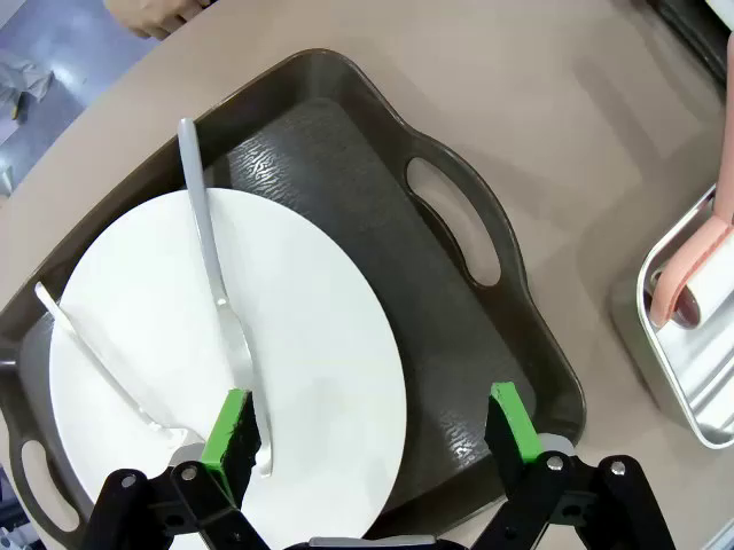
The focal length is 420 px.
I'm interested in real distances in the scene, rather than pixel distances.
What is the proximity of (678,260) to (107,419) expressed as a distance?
1.193 ft

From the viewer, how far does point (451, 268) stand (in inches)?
9.30

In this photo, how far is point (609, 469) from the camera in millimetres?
87

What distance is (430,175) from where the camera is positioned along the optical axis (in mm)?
248

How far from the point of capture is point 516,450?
10.3 centimetres

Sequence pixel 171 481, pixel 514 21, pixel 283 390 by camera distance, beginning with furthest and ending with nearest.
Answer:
1. pixel 514 21
2. pixel 283 390
3. pixel 171 481

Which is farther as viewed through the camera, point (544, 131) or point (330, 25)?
point (330, 25)

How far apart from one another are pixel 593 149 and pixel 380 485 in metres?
0.24

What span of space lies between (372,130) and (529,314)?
0.14 meters

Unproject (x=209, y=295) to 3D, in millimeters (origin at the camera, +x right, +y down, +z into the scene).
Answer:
(-95, 8, 241)

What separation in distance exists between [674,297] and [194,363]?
0.28 meters

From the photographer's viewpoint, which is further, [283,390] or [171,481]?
[283,390]

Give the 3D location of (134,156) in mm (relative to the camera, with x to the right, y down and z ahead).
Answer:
(-177, -96, 276)

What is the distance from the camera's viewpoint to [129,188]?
0.24m

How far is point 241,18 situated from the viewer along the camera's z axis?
279mm

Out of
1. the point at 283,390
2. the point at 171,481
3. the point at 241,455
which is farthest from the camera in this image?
the point at 283,390

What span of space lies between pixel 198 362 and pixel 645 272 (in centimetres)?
25.4

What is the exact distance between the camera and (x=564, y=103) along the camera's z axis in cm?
24.2

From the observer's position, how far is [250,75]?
10.66 inches

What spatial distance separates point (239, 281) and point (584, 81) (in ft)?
0.88

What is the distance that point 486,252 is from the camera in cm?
23.9

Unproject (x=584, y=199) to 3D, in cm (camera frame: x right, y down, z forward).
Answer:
(13.7, -5.1, 23.5)
